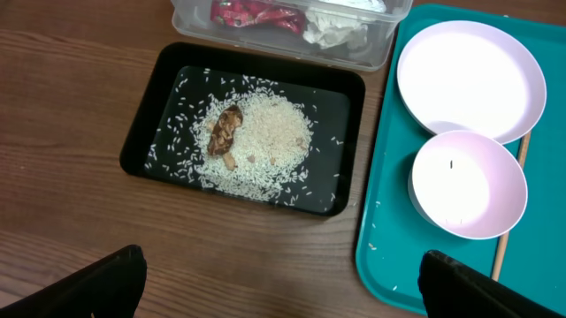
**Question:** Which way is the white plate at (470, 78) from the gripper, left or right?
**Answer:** Right

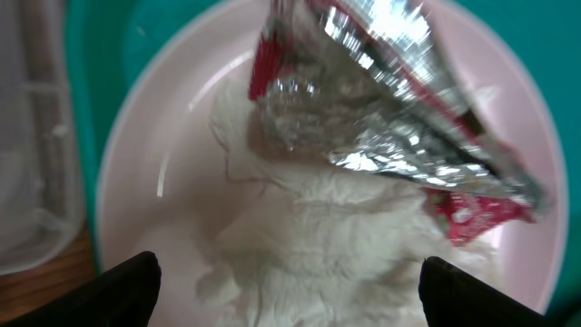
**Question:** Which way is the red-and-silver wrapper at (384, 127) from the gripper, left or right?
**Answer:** Right

